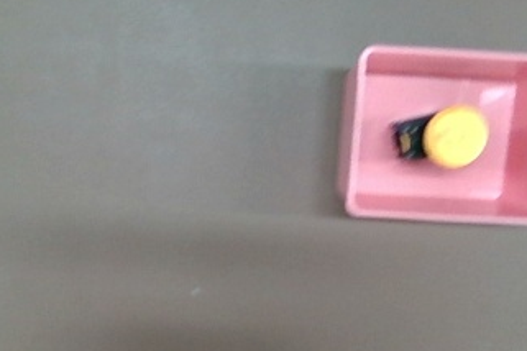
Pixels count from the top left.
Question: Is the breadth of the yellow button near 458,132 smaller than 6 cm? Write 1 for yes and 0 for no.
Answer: 1

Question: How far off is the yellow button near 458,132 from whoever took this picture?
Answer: Maybe 40 cm.

